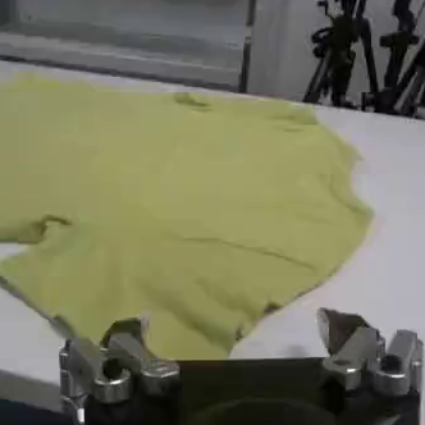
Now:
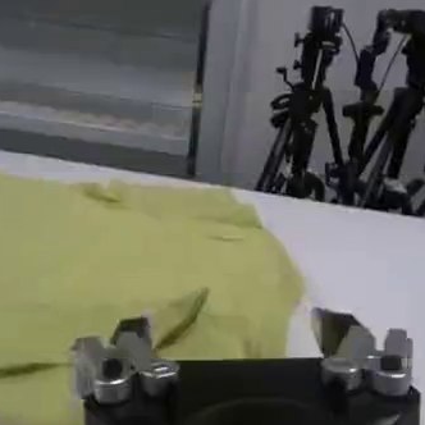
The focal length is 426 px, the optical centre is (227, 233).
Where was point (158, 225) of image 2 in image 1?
[240, 123]
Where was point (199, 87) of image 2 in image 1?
[250, 23]
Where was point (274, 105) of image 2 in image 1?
[314, 39]
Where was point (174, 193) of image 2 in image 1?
[246, 103]
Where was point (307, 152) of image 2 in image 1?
[346, 82]
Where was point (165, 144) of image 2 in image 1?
[220, 75]
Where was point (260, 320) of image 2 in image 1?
[327, 174]
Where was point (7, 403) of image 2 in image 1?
[180, 203]
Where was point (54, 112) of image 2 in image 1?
[114, 49]
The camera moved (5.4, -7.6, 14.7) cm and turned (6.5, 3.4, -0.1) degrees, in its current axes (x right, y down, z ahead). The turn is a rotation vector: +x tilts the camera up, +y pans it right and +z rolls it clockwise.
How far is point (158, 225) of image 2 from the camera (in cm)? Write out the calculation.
Same point in image 1: (240, 123)
Lens distortion: small
Without the rotation = (240, 123) rotated by (-6.5, -3.4, 0.1) degrees = (215, 173)
Shift in x = 215 - 158 = 57 px
Pixels from centre = 215 - 227 = -12 px
Depth = (focal length * move right - pixels from centre * move ahead) / shift = (426 * 5.4 - (-12) * 14.7) / 57 = (2300.4 - (-176.4)) / 57 = 2476.8 / 57 = 43.5 cm
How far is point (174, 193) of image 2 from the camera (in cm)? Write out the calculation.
Same point in image 1: (246, 103)
Lens distortion: small
Without the rotation = (246, 103) rotated by (-6.5, -3.4, 0.1) degrees = (221, 154)
Shift in x = 221 - 174 = 47 px
Pixels from centre = 221 - 227 = -6 px
Depth = (focal length * move right - pixels from centre * move ahead) / shift = (426 * 5.4 - (-6) * 14.7) / 47 = (2300.4 - (-88.2)) / 47 = 2388.6 / 47 = 50.8 cm
